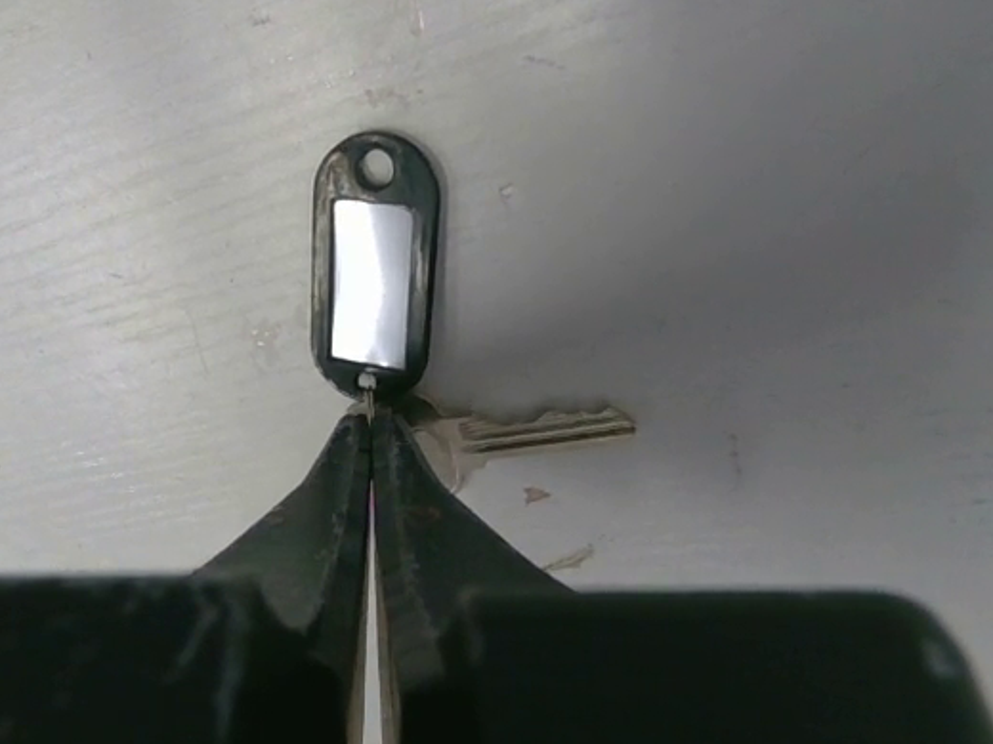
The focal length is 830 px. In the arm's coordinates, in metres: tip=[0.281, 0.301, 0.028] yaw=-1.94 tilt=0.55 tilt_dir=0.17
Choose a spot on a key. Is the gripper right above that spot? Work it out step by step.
Key: pixel (464, 441)
Where the gripper would land: (390, 405)
Offset right in the picture ≈ 0.014 m
Offset up in the picture ≈ -0.004 m
Picture right, in the arm's axes = (cos(yaw), sin(yaw)) = (cos(-1.94), sin(-1.94)) = (-0.361, -0.933)
Picture up, in the arm's axes = (-sin(yaw), cos(yaw)) = (0.933, -0.361)
Move = offset right × picture right + offset up × picture up = 0.014 × (-0.361, -0.933) + (-0.004) × (0.933, -0.361) = (-0.009, -0.012) m
Goal = tip + move = (0.281, 0.301) + (-0.009, -0.012) = (0.272, 0.289) m
Length of the move = √((-0.009)² + (-0.012)²) = 0.015 m
Lined up (within 0.02 m)? 0.015 < 0.02, so yes
